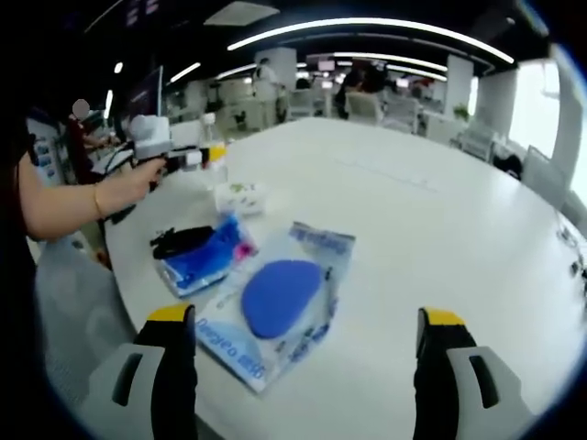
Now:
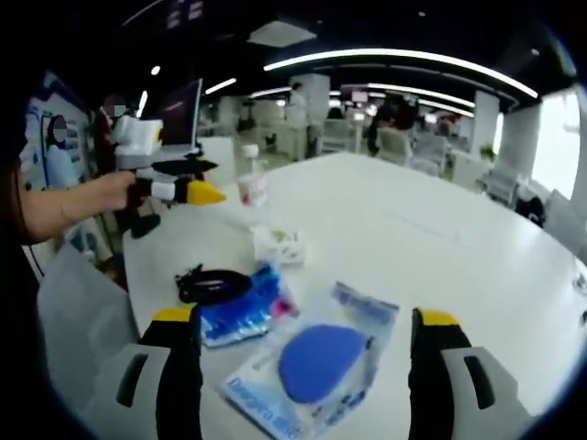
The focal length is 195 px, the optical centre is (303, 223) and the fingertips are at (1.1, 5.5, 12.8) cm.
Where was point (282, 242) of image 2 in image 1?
[240, 192]
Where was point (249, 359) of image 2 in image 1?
[214, 299]
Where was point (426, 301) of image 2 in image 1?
[391, 241]
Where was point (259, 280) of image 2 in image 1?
[219, 227]
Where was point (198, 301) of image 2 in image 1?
[168, 255]
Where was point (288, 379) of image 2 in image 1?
[251, 316]
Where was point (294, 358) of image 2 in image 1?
[256, 295]
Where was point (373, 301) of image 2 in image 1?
[329, 234]
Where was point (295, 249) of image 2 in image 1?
[253, 198]
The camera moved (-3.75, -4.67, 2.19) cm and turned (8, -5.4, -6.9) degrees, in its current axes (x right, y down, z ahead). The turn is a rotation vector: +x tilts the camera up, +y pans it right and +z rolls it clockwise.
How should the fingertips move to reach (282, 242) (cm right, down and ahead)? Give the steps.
Same point in image 1: (240, 192)
Lens distortion: too large to triangulate
Depth by eye ≈ 29.3 cm
Right of the camera = (x - centre x) · depth / focal length = (282 - 303) · 29.3 / 195 = -3.2 cm
Down from the camera = (y - centre y) · depth / focal length = (242 - 223) · 29.3 / 195 = 2.9 cm
From the fingertips = (right, down, depth) - fingertips = (-3.2, 2.9, 29.3) - (1.1, 5.5, 12.8) = (-4.3, -2.6, 16.5) cm
Between the fingers? no
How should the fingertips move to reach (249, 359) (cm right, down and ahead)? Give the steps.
Same point in image 1: (214, 299)
Lens distortion: too large to triangulate
Depth by eye ≈ 16.8 cm
Right of the camera ≈ -5.8 cm
Down from the camera ≈ 14.9 cm
From the fingertips = (right, down, depth) - fingertips = (-5.8, 14.9, 16.8) - (1.1, 5.5, 12.8) = (-6.9, 9.4, 4.0) cm
Between the fingers? no
